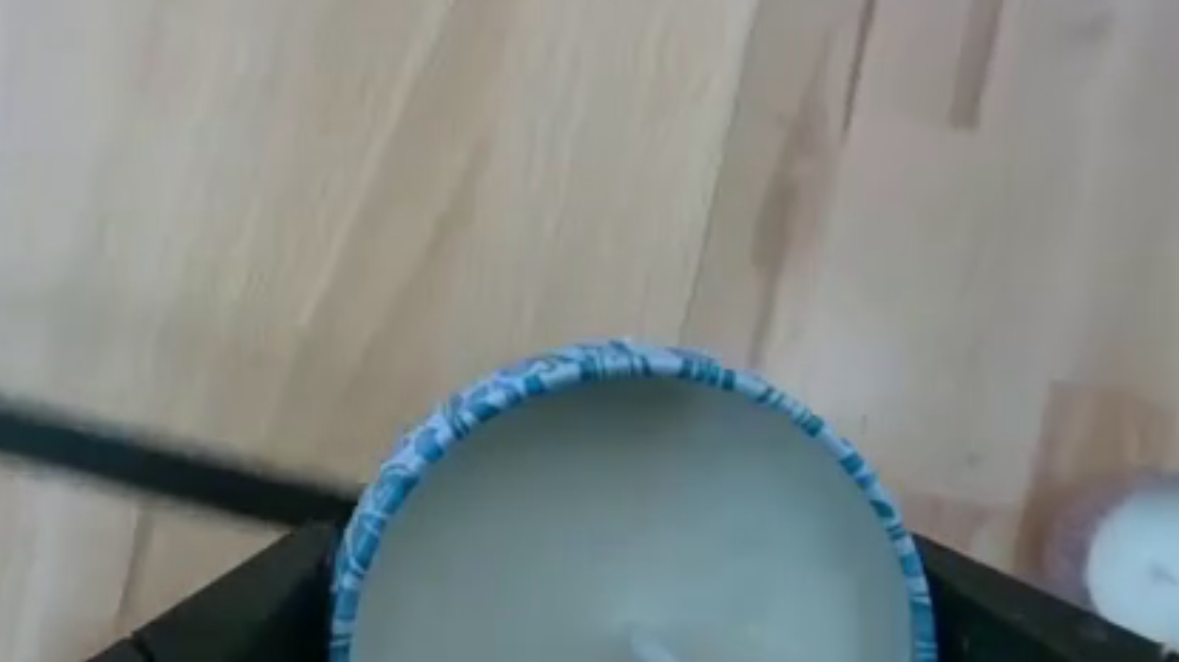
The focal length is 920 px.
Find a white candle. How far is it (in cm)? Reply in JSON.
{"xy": [1174, 569], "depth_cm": 28.2}
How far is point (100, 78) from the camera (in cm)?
35.1
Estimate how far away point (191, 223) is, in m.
0.347
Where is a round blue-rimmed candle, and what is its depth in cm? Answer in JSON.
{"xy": [637, 646], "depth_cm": 8.5}
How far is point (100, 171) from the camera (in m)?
0.351
